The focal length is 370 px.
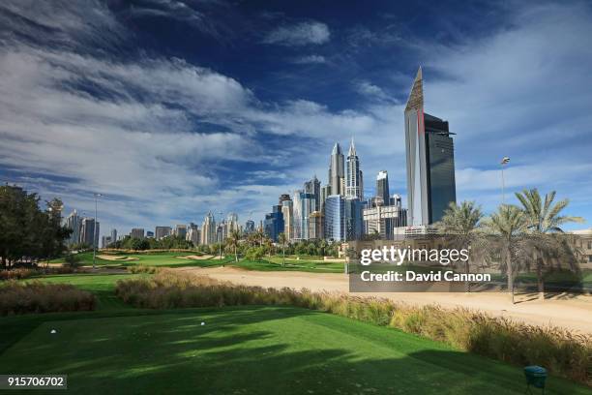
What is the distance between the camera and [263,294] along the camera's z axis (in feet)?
71.0

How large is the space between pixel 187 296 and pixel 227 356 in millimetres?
12180

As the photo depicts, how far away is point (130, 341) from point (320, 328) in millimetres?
5941

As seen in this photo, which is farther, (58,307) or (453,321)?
(58,307)

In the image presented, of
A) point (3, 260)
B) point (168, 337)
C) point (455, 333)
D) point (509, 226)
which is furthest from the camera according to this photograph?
point (3, 260)

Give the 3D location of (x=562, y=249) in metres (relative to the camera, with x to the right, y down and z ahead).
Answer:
(23.40, 4.54, 32.81)

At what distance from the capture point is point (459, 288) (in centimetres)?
4241

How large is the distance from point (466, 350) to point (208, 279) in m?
22.5

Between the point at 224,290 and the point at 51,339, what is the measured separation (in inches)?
471

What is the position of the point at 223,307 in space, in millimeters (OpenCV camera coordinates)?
(-3529, 5376, 18297)

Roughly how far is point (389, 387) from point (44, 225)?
56115 mm

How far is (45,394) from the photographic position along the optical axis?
6.16m

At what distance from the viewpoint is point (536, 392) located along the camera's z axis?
8172mm

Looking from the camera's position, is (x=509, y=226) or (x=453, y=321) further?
(x=509, y=226)

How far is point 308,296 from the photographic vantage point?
2139cm

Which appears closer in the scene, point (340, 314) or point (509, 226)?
point (340, 314)

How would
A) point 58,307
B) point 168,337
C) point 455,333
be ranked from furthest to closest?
point 58,307, point 455,333, point 168,337

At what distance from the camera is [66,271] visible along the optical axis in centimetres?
4731

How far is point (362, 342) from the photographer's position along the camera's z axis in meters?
11.1

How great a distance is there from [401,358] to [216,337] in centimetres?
514

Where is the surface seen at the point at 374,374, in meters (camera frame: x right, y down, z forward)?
(1.73, 3.88, 8.21)

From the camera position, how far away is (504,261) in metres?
35.7

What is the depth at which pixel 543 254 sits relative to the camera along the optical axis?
33.1 meters
